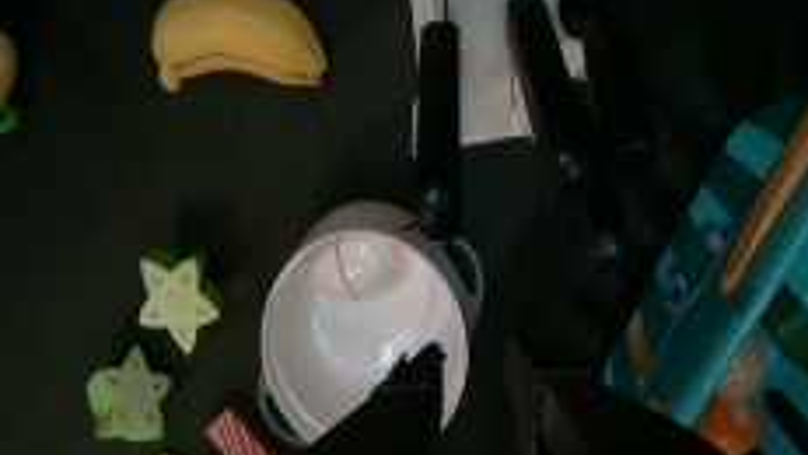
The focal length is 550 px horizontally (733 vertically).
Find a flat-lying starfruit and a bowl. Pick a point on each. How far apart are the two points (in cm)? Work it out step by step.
Flat-lying starfruit: at (134, 397), depth ≈ 35.3 cm
Bowl: at (355, 327), depth ≈ 33.2 cm
Difference in the image plane ≈ 15.1 cm
Depth difference = 35.3 - 33.2 = 2.1 cm
Straight-line distance = sqrt(difference in the image plane^2 + depth difference^2) = sqrt(15.1^2 + 2.1^2) = 15.2 cm
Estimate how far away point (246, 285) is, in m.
0.332
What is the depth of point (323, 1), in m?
0.274
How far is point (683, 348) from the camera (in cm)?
28.5
